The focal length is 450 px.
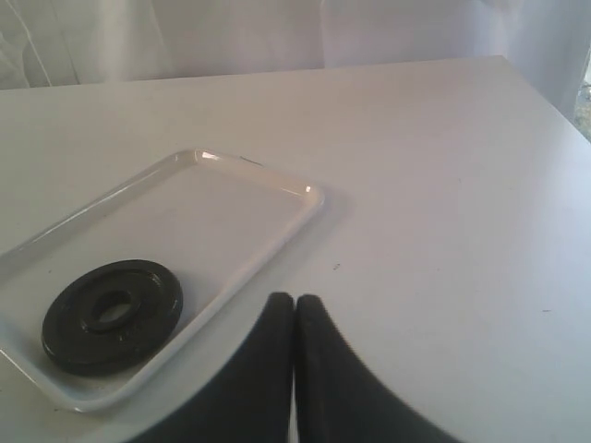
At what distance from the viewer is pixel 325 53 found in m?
0.73

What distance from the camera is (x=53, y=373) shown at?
31.4 cm

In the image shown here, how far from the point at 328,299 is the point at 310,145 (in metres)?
0.24

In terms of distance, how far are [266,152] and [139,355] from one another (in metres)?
0.29

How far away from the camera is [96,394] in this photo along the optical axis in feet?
0.97

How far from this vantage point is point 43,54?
0.75 m

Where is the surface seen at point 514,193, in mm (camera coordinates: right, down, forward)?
(202, -6, 421)

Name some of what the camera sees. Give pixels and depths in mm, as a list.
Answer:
- white tray [243,207]: 450 mm
- black plate [113,315]: 340 mm

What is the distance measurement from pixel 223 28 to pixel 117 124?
0.22 metres

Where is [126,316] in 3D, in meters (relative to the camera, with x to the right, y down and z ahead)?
(-0.117, 0.082, 0.321)

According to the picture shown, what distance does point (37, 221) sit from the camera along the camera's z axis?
47.0cm

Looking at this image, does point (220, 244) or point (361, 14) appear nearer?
point (220, 244)

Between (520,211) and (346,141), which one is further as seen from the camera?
(346,141)

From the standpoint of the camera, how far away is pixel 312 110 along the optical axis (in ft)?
2.02

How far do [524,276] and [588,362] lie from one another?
7.5 cm

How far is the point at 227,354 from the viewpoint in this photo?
31.4 cm

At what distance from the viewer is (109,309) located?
343 mm
